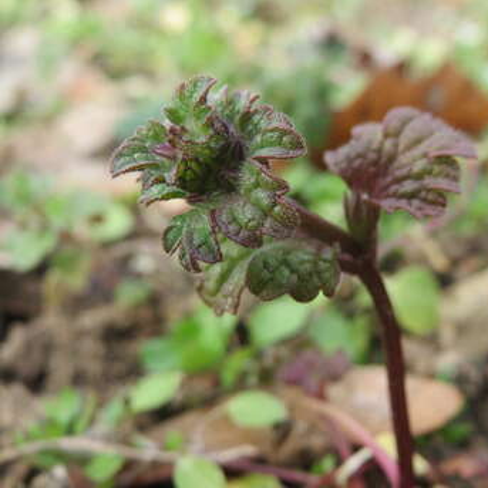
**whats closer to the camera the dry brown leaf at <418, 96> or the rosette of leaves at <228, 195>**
The rosette of leaves is closer to the camera.

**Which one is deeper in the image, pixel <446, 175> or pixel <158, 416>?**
Pixel <158, 416>, by depth.

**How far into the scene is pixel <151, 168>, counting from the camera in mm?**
127 mm from the camera.

